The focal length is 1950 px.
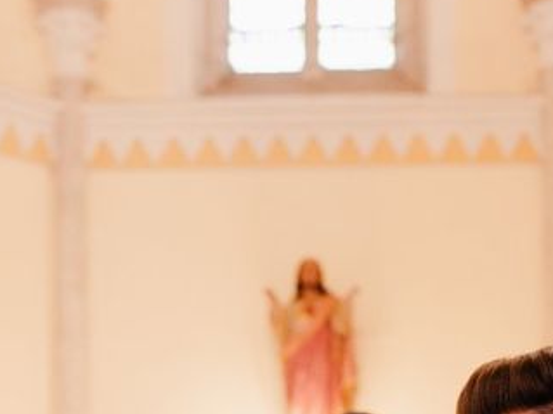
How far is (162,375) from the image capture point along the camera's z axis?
13.7 meters

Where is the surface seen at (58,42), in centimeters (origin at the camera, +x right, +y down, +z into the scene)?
(-157, -119, 1407)

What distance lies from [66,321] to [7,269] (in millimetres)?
556

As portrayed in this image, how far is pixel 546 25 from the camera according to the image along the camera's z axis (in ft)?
45.2

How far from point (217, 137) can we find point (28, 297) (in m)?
1.76

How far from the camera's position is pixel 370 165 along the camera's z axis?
1392 centimetres

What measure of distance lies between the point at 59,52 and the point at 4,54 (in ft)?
1.31

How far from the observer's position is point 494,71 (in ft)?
45.9

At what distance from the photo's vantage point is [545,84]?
1379cm

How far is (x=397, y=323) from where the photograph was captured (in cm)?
1365

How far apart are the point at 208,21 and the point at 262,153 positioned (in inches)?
48.1

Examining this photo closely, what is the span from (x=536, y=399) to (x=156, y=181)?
11.0 metres

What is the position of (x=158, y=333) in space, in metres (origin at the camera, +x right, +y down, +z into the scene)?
(-0.83, 0.89, 13.78)

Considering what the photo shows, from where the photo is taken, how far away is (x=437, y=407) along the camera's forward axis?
13.5 meters

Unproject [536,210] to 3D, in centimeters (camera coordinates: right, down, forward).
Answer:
(183, 2, 1369)

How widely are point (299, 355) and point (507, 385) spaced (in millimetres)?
10156

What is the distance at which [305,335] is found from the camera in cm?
1318

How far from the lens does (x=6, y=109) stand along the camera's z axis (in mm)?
13733
